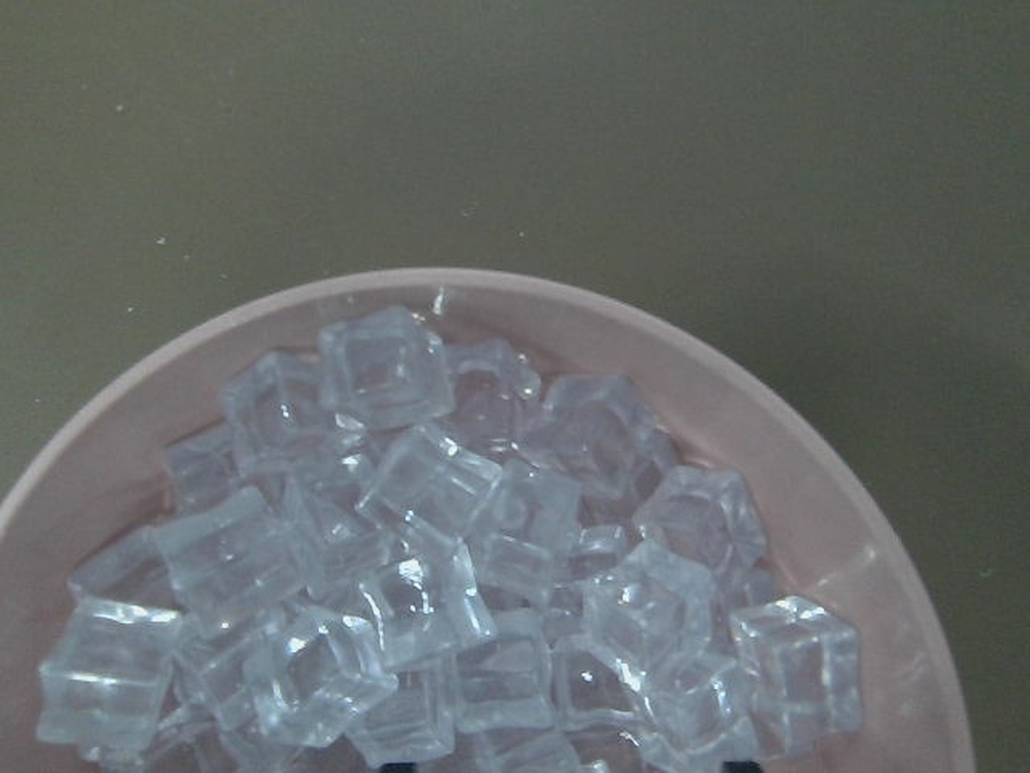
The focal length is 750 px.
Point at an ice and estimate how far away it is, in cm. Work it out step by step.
Position in the image: (383, 363)
Endpoints: (322, 382), (444, 356)
Span in pixels = √((444 - 322)² + (382 - 356)²) = 125 px
True span ≈ 2.7 cm
Depth = focal length · true span / span in pixels = 750 · 2.7 / 125 = 16.2 cm
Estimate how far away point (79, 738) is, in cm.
16.0
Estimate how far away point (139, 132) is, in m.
0.255
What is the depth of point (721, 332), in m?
0.240
